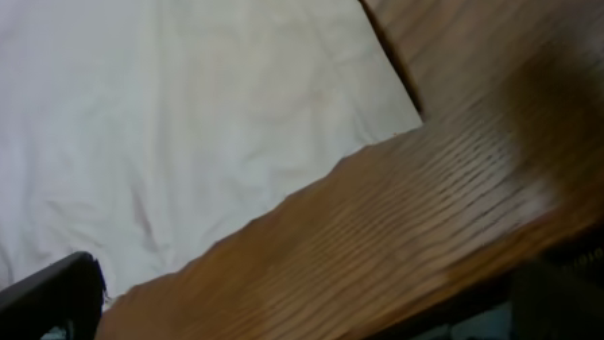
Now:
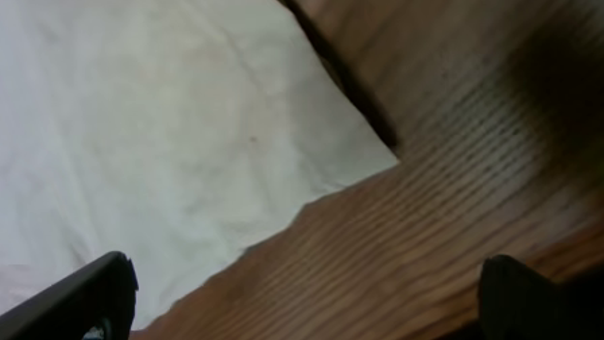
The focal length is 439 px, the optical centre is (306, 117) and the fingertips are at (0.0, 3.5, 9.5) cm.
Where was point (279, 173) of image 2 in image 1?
[332, 124]
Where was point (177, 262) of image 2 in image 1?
[226, 203]
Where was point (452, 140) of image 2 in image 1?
[464, 135]
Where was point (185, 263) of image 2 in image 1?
[233, 205]
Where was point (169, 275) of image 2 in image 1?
[216, 216]
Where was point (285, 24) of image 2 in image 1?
[355, 11]
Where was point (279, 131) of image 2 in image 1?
[340, 90]
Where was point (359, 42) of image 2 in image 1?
[401, 31]
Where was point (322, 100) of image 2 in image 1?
[376, 68]
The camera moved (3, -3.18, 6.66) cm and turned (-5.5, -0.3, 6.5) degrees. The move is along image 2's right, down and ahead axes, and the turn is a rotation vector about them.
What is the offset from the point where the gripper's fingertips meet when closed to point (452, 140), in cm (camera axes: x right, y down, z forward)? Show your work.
In image 1: (464, 135)
Lens distortion: small
Without the rotation = (464, 135) rotated by (5.5, 0.3, -6.5) degrees = (466, 75)
Shift in y = 75 - 140 = -65 px
Pixels from centre = 75 - 117 = -42 px
Depth = (focal length * move down - pixels from centre * move ahead) / shift = (439 * (-3.18) - (-42) * 6.66) / (-65) = (-1396.02 - (-279.72)) / (-65) = -1116.3 / (-65) = 17.2 cm
Right of the camera = (x - centre x) * depth / focal length = (452 - 306) * 17.2 / 439 = 5.7 cm
Down from the camera = (y - centre y) * depth / focal length = (140 - 117) * 17.2 / 439 = 0.9 cm
Offset = (right, down, depth) - fingertips = (5.7, 0.9, 17.2) - (0.0, 3.5, 9.5) = (5.7, -2.6, 7.7) cm
Is that point where the fingertips would close? no
